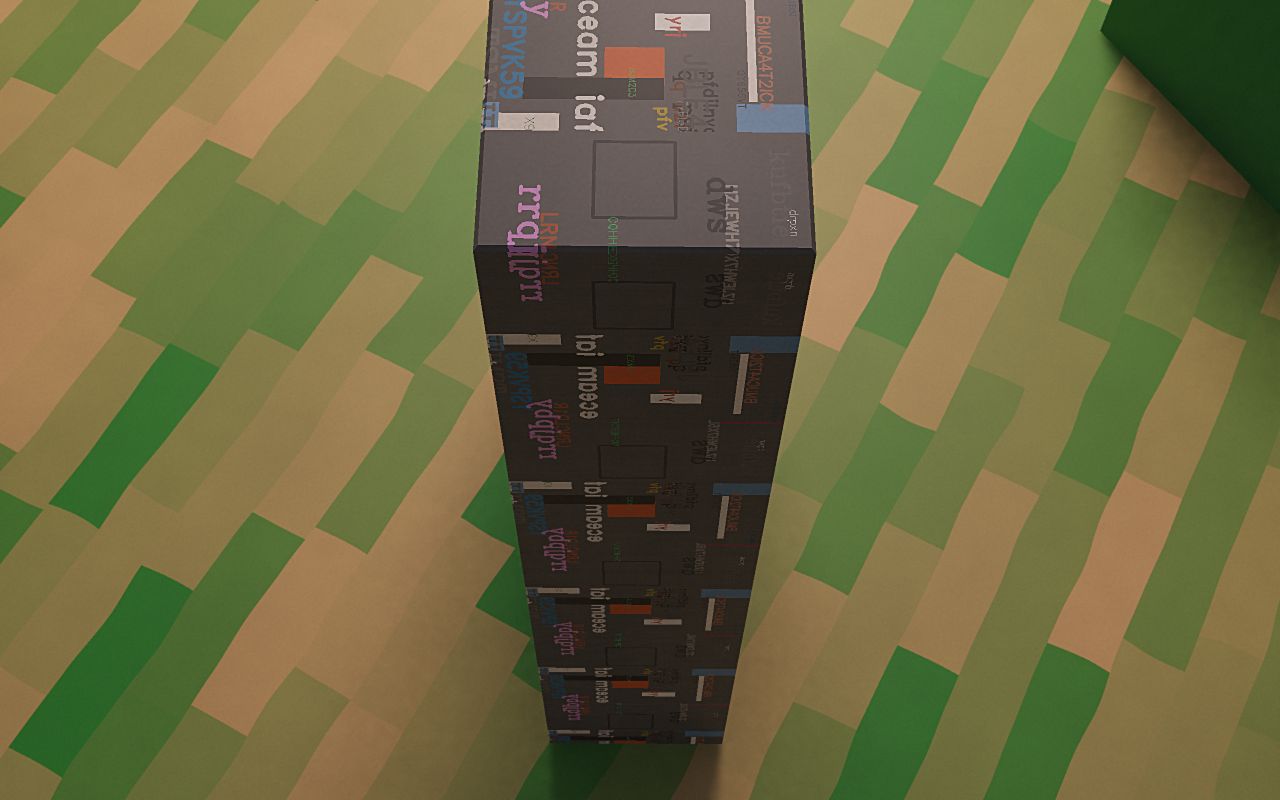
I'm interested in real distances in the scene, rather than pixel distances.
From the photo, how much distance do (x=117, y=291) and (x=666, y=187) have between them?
38.3cm

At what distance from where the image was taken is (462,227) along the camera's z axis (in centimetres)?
60.4

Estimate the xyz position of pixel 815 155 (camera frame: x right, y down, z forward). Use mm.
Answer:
(69, -96, 621)

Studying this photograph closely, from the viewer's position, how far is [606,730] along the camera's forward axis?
0.497 meters

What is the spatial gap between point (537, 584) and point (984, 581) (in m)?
0.208

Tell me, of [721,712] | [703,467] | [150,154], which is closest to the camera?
[703,467]

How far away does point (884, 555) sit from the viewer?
0.542m

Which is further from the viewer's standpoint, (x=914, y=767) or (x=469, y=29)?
(x=469, y=29)

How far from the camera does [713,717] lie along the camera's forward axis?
1.589ft

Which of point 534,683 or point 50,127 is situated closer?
point 534,683

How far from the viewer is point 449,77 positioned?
637 mm

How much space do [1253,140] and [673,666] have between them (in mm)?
325

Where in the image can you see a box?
[642,335]

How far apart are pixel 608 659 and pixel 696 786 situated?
0.090 metres

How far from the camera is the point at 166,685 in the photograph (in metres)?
0.519

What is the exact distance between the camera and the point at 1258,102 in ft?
1.933

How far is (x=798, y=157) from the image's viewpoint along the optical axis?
26.4 centimetres

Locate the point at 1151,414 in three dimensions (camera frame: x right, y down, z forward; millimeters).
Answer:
(183, 5, 568)
